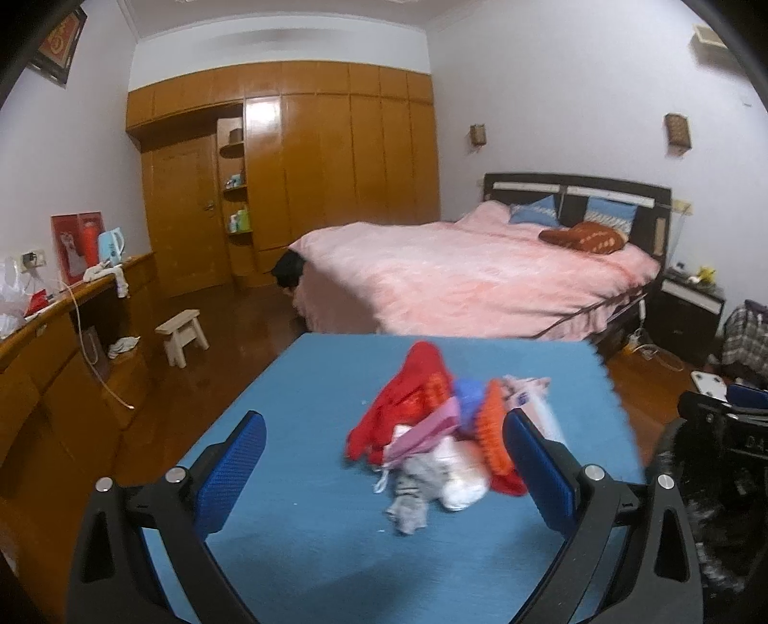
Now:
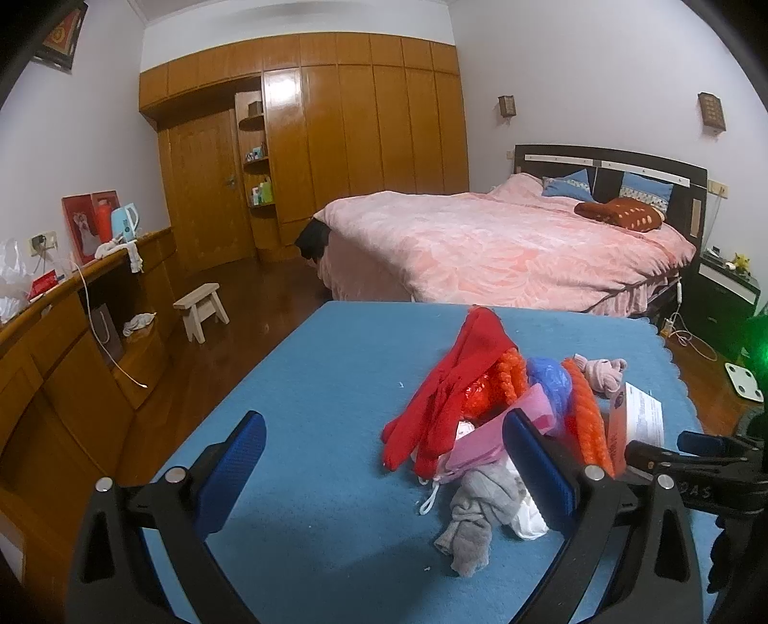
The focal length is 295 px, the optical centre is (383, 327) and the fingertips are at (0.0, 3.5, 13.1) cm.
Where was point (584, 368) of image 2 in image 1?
[512, 386]
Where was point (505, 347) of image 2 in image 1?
[431, 371]
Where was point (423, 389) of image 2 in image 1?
[376, 402]
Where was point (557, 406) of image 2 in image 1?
[467, 415]
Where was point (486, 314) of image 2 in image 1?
[423, 346]
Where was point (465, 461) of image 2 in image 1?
[401, 450]
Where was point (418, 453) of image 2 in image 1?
[371, 448]
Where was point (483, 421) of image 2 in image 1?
[414, 424]
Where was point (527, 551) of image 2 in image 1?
[457, 520]
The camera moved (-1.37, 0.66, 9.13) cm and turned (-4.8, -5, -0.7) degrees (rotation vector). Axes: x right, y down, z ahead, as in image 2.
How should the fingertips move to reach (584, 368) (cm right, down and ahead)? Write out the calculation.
Same point in image 1: (512, 386)
Lens distortion: too large to triangulate
Depth ~ 26.7 cm
Right of the camera ~ 22.1 cm
Down from the camera ~ 4.6 cm
From the fingertips = (right, down, depth) - fingertips = (22.1, 4.6, 26.7) - (0.0, 3.5, 13.1) = (22.1, 1.1, 13.6) cm
Between the fingers? no
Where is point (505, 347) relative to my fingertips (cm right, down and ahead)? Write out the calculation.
Same point in image 1: (431, 371)
Lens distortion: too large to triangulate
Depth ~ 19.5 cm
Right of the camera ~ 8.5 cm
Down from the camera ~ 1.4 cm
From the fingertips = (right, down, depth) - fingertips = (8.5, 1.4, 19.5) - (0.0, 3.5, 13.1) = (8.5, -2.1, 6.4) cm
Between the fingers? no
